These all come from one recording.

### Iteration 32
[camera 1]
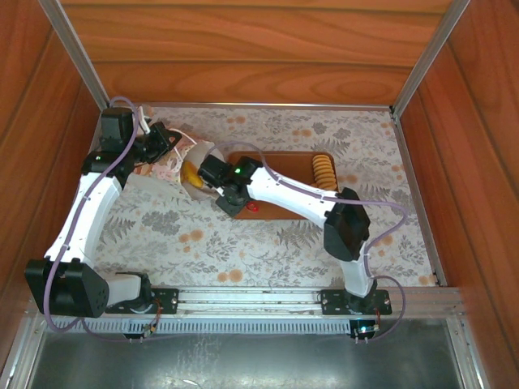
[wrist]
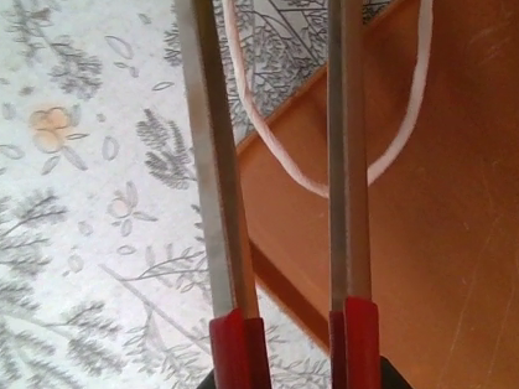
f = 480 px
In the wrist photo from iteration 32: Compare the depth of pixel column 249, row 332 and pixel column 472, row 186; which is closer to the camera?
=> Pixel column 249, row 332.

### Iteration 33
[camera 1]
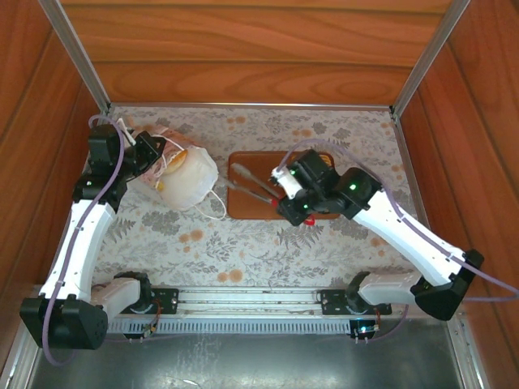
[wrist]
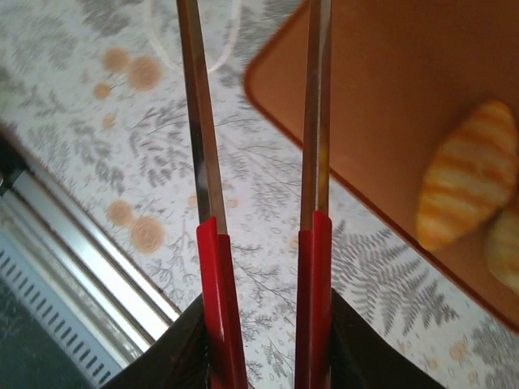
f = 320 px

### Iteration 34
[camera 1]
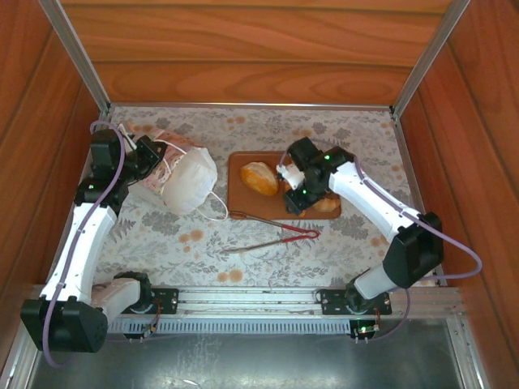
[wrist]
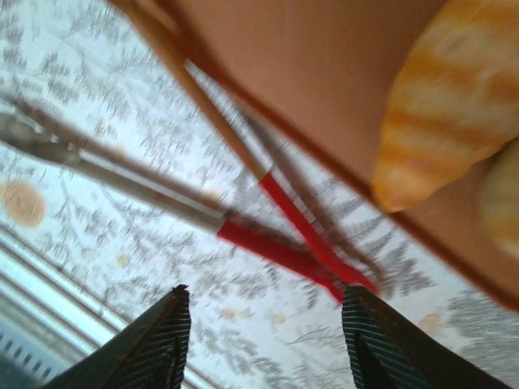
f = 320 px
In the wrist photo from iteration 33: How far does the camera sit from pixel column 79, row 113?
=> 36.3 cm.
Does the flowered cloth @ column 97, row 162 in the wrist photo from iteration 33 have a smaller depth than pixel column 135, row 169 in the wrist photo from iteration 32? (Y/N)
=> N.
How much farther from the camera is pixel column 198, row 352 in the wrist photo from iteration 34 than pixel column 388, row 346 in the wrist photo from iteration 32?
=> 5.6 cm.
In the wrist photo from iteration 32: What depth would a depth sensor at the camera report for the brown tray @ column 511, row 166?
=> 20.9 cm.
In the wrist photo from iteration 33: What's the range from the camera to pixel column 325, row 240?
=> 8.3 cm.
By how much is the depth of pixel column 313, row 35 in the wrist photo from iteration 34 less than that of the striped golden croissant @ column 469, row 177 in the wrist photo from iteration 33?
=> 7.0 cm.
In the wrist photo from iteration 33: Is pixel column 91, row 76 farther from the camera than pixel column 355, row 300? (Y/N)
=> Y.
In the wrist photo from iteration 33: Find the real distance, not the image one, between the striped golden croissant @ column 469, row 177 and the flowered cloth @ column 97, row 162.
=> 37.0 cm.
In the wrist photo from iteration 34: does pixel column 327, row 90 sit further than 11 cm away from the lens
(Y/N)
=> Y.
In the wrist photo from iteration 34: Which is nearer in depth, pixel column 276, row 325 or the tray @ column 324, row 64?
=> The tray @ column 324, row 64.
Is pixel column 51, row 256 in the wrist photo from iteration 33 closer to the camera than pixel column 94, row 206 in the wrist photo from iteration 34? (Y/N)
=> N.
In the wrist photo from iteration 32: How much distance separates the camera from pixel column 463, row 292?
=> 21.6 cm.
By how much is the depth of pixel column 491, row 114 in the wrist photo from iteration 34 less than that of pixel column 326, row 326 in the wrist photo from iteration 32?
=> 7.1 cm.
